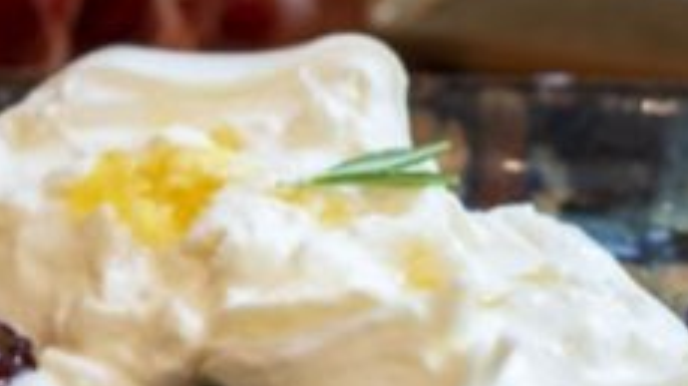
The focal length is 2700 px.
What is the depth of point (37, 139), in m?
0.436
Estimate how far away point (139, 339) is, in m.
0.397
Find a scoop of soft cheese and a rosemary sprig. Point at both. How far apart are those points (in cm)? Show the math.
Scoop of soft cheese: pixel (309, 288), depth ≈ 39.0 cm
Rosemary sprig: pixel (390, 169), depth ≈ 41.4 cm
Offset across the image ≈ 2.1 cm
Depth offset = 41.4 - 39.0 = 2.4 cm
Total distance = √(offset across the image² + depth offset²) = √(2.1² + 2.4²) = 3.2 cm
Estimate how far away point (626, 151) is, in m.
0.472
